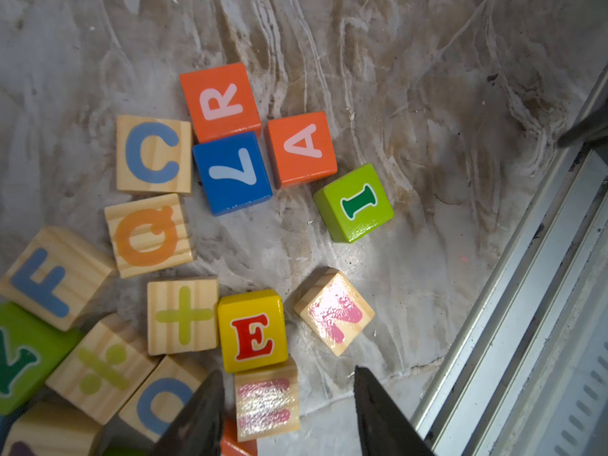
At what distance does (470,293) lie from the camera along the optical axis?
0.17 m

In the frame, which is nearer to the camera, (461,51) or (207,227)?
(207,227)

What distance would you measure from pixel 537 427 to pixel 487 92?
211mm

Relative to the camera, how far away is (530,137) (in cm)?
18.3

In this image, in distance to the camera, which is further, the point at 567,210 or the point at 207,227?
the point at 567,210

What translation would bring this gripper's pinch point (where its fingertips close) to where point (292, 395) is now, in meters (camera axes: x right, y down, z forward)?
(-0.001, 0.022, 0.028)

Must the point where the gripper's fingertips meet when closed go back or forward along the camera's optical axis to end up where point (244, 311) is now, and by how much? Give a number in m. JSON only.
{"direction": "forward", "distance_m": 0.019}

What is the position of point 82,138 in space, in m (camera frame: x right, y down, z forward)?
(-0.102, -0.038, 0.114)

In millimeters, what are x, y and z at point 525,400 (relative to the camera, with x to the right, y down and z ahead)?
(148, 108, 174)

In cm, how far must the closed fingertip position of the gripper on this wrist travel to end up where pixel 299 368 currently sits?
4.7

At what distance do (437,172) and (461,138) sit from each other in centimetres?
2.7

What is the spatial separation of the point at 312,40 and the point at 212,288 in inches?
5.29

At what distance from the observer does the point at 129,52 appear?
12.1cm

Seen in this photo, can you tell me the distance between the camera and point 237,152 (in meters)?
0.12

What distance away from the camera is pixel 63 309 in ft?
0.32

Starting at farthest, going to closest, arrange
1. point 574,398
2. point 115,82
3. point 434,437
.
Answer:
point 574,398
point 434,437
point 115,82

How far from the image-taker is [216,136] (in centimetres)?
11.6

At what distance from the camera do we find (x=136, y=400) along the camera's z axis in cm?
10.4

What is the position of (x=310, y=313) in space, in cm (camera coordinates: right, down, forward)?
(0.3, 3.9, 12.5)

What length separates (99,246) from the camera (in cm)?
11.4

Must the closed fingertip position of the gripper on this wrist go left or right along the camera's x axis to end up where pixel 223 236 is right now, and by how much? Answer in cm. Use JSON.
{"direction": "left", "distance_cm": 3.7}

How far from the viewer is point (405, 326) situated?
15.4 centimetres

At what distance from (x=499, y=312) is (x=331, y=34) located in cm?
19.2

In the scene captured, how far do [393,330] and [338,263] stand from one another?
0.167ft

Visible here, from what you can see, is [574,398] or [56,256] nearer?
[56,256]

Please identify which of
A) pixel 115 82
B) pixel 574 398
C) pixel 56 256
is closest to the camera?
pixel 56 256

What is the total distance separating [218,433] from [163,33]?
164 mm
